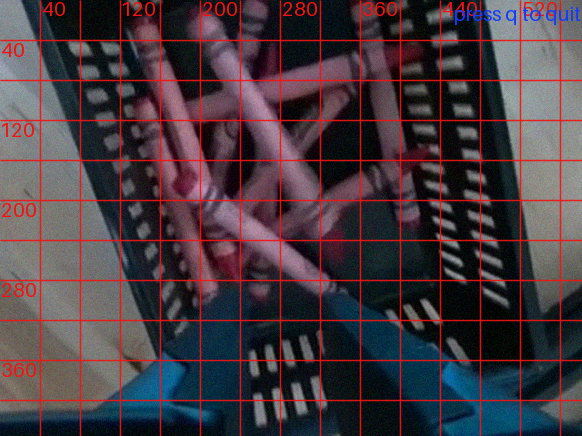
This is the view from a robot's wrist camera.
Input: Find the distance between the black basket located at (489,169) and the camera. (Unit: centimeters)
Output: ~16.1 cm
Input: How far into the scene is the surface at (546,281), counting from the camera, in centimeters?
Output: ~22.5 cm
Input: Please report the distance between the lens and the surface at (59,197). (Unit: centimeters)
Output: ~19.6 cm
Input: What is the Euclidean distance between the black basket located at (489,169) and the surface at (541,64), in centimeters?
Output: ~6.9 cm
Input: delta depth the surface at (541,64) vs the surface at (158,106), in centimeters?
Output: ~3.3 cm
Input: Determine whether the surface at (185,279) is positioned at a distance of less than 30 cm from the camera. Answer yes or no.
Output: Yes
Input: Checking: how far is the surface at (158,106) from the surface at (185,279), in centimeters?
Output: ~5.7 cm
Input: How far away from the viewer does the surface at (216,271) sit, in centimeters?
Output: ~18.8 cm
